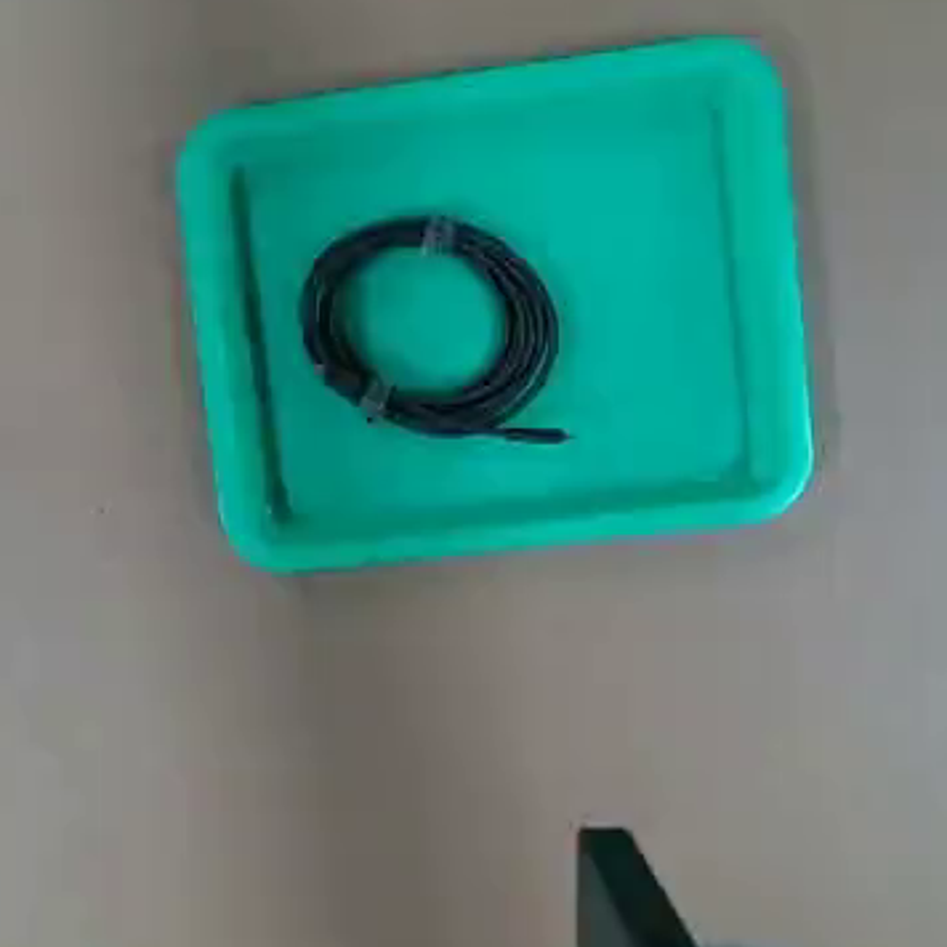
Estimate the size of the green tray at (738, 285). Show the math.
Real size ≈ 34.2 cm
Opposite edges: (195, 341), (800, 272)
Size in the image = √((800 - 195)² + (341 - 272)²) = 609 px
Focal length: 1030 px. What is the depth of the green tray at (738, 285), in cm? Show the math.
Depth = focal length × real size / size in the image = 1030 × 34.2 / 609 = 57.8 cm
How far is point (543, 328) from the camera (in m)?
0.59
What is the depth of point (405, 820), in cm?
63.4
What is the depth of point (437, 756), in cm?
62.8
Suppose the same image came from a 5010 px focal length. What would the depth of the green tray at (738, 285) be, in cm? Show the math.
Depth = focal length × real size / size in the image = 5010 × 34.2 / 609 = 281.3 cm
